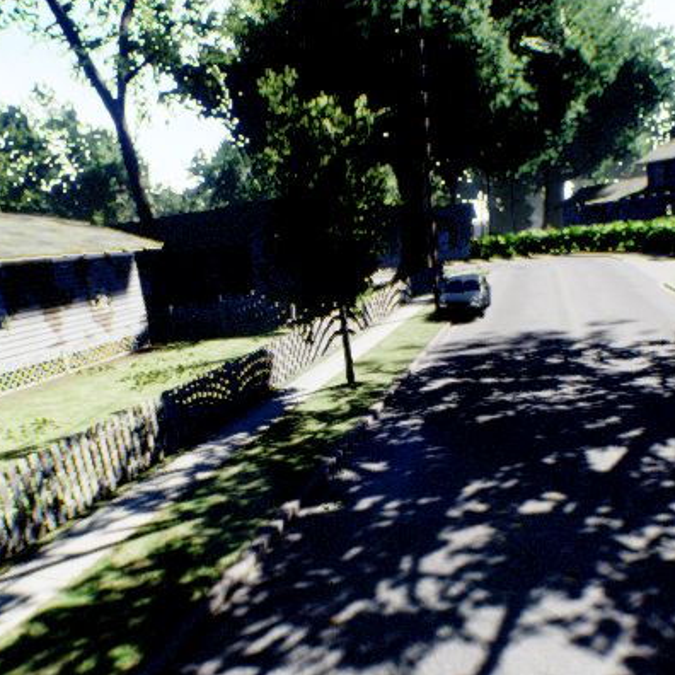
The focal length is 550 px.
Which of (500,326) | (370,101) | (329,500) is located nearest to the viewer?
(329,500)

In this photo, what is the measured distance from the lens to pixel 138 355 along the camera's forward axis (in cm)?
2388

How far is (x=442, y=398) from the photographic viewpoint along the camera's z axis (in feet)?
41.6

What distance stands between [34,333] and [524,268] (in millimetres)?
35605

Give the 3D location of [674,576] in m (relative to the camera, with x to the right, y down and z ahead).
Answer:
(3.52, 2.53, 5.54)

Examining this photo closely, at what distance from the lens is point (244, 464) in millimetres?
9686

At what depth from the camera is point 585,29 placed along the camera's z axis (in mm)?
35249

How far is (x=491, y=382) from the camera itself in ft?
44.2

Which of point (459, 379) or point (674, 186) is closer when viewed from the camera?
point (459, 379)

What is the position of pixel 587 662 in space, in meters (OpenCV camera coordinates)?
(2.18, 2.85, 4.54)

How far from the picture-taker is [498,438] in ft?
32.2

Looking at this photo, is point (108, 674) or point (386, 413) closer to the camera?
point (108, 674)

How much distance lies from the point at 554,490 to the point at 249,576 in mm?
4442

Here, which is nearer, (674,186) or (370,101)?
(370,101)

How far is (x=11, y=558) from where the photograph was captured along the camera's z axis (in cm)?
743

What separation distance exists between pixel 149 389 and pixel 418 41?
57.9 feet

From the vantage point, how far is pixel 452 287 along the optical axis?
23.9 metres

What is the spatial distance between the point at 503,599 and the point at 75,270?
2112 centimetres

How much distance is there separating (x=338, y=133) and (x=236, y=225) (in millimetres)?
19794

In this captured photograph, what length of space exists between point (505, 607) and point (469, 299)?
18044mm

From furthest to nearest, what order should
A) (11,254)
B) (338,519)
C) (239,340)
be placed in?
(239,340) → (11,254) → (338,519)

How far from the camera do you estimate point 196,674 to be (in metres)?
4.89

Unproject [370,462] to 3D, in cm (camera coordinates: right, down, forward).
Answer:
(58, 224, 942)
